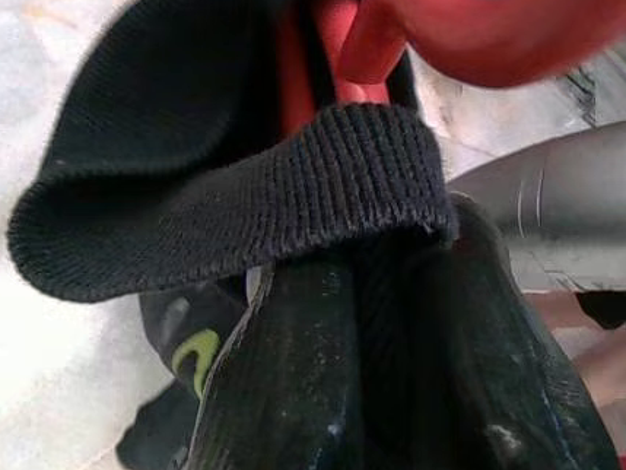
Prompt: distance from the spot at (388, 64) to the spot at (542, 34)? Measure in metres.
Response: 0.02 metres.

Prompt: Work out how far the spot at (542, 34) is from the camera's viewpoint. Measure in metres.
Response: 0.06 metres.

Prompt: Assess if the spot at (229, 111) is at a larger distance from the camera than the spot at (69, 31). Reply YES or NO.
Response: NO.

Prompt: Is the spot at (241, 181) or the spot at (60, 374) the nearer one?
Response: The spot at (241, 181).

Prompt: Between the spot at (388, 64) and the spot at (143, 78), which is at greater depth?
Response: The spot at (143, 78).

